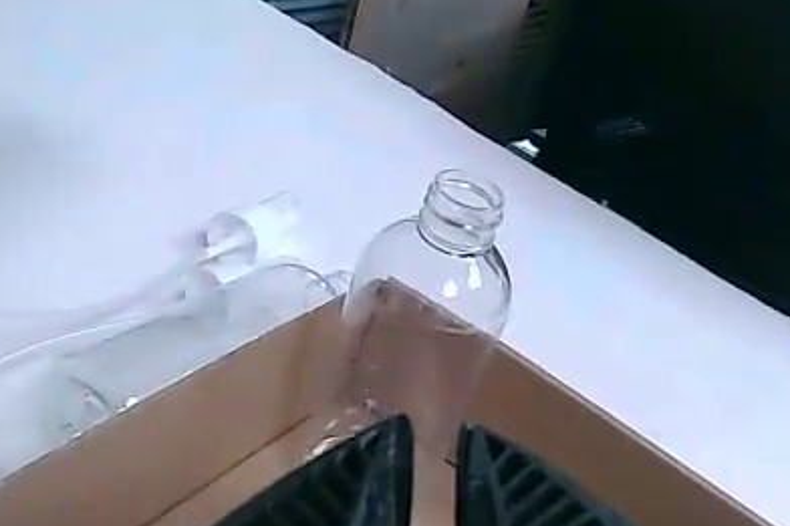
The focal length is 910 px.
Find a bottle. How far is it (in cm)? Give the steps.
Position in the image: (426, 305)
Endpoints: (346, 303), (497, 338)
Span in pixels = sqrt((497 - 346)**2 + (338 - 303)**2) = 155 px
Real span ~ 3.9 cm
Depth = focal length * real span / span in pixels = 910 * 3.9 / 155 = 22.9 cm
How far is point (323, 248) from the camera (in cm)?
40.6
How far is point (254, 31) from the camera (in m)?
0.589
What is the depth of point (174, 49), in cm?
53.0
